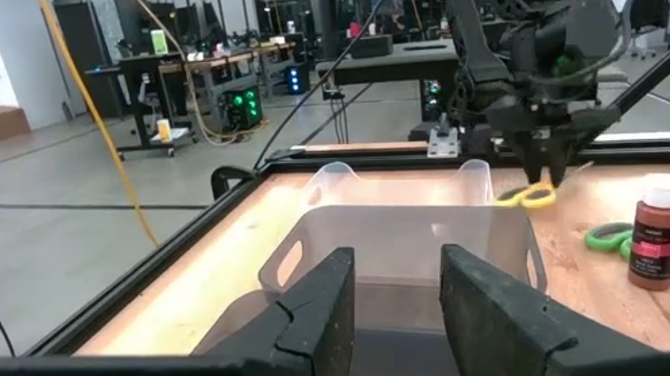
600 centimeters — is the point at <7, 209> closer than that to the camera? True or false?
true
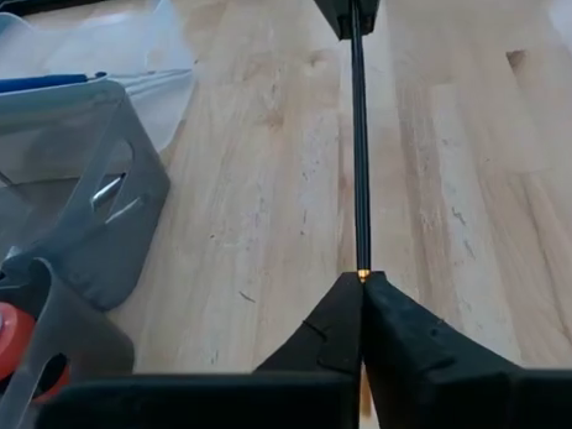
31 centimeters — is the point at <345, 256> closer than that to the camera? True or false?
true
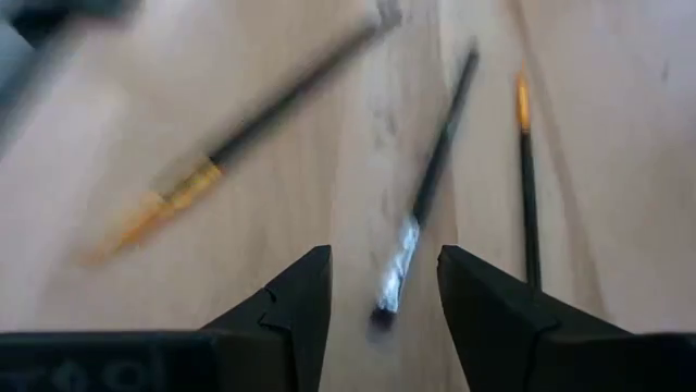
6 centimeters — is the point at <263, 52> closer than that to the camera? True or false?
false
